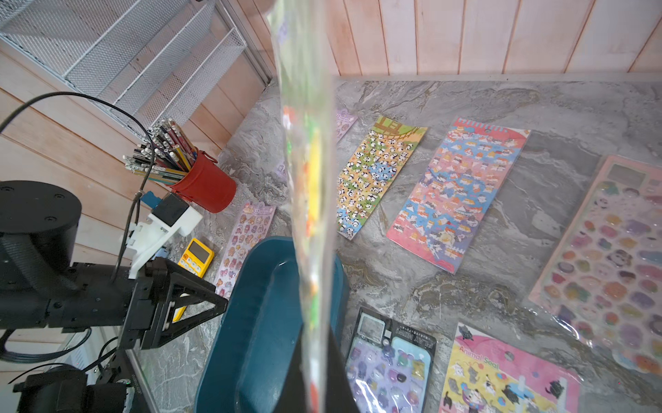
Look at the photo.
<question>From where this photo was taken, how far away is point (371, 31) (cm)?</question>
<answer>49</answer>
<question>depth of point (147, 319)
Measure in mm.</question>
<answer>232</answer>
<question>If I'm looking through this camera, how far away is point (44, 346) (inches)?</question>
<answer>22</answer>
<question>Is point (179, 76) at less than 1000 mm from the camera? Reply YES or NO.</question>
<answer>YES.</answer>
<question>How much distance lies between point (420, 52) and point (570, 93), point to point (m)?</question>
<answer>0.25</answer>
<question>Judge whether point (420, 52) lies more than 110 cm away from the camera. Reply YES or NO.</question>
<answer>NO.</answer>
